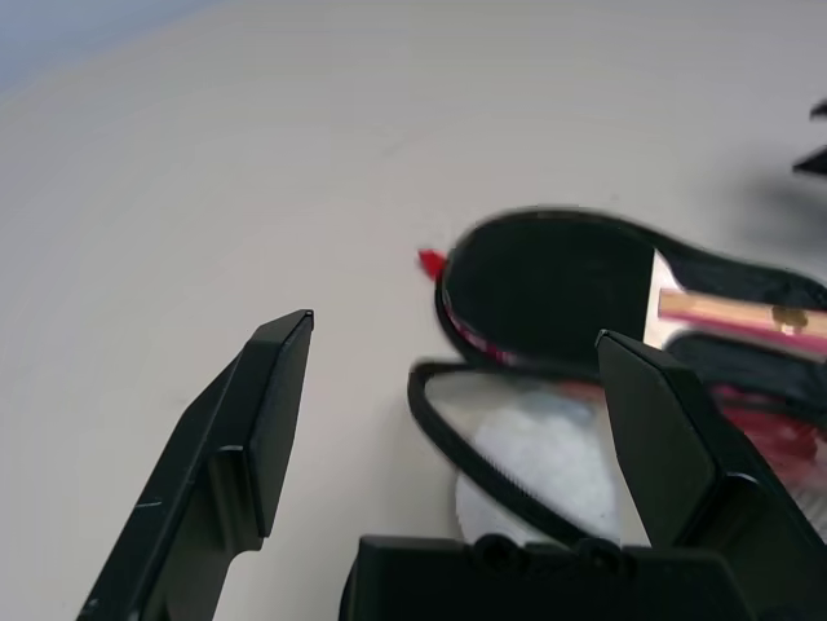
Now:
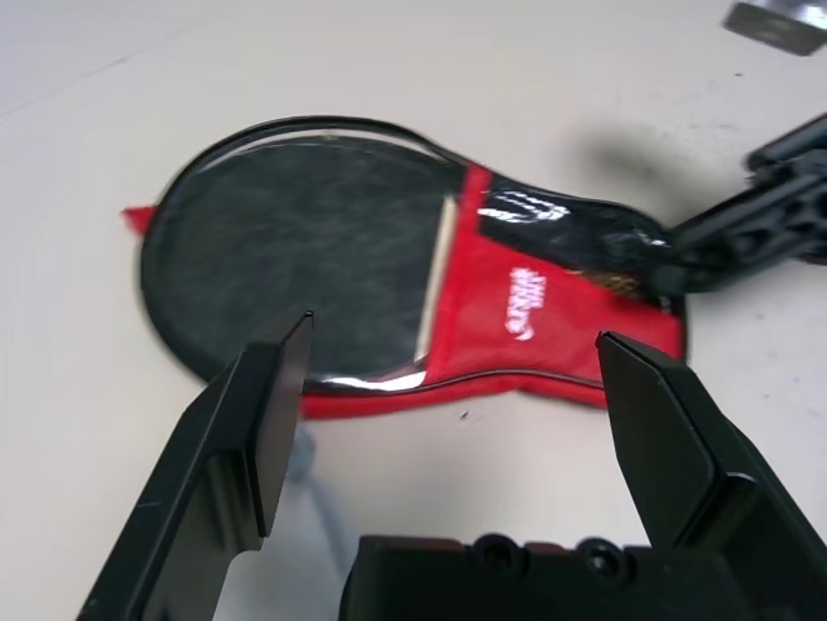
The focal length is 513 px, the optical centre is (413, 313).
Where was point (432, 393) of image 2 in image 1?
hidden
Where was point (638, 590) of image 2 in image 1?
on the gripper
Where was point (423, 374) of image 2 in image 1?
hidden
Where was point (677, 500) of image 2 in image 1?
on the gripper
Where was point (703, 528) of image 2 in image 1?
on the gripper
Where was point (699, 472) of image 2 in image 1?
on the gripper
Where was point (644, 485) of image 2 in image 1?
on the gripper
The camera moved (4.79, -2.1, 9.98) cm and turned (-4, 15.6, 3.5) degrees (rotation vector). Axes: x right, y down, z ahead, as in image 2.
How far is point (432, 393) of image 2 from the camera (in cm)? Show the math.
Match in image 1: hidden, so can't triangulate
Estimated depth ≈ 23.5 cm
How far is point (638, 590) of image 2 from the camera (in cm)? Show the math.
Match in image 1: it moves with the camera, so can't triangulate
Estimated depth ≈ 5.8 cm
